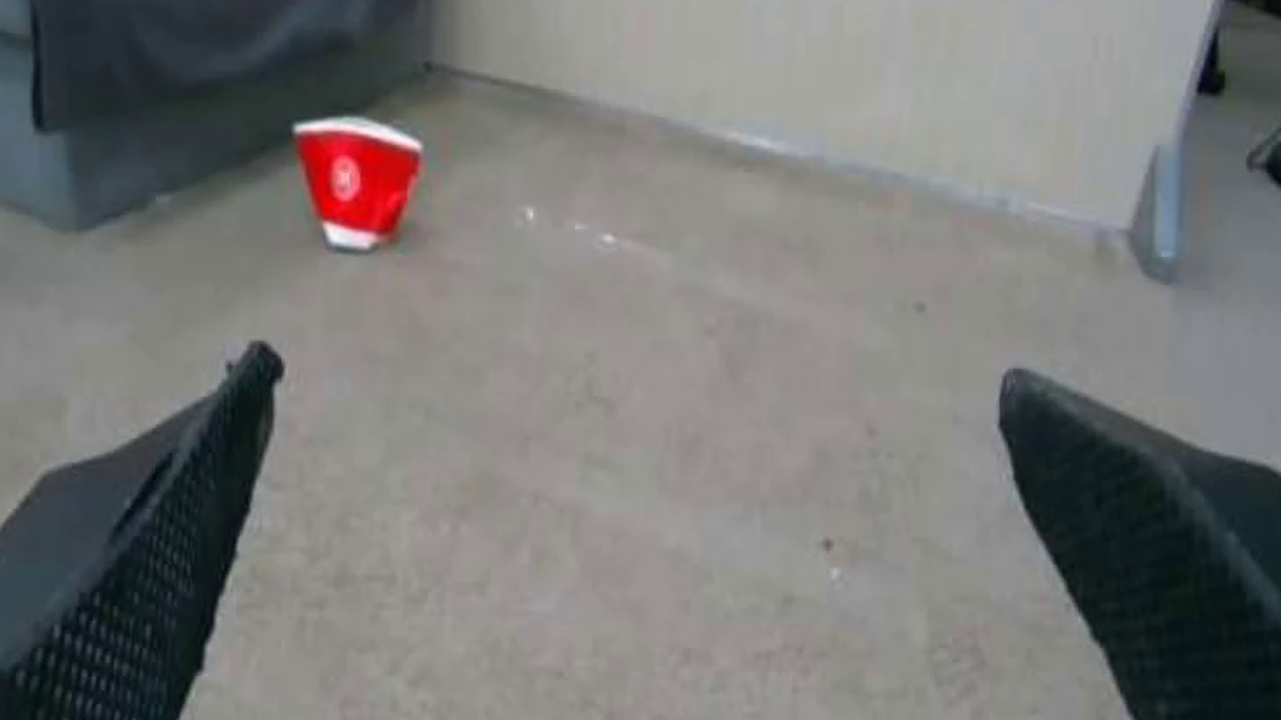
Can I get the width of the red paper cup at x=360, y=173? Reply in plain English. The red paper cup at x=360, y=173: about 0.13 meters.
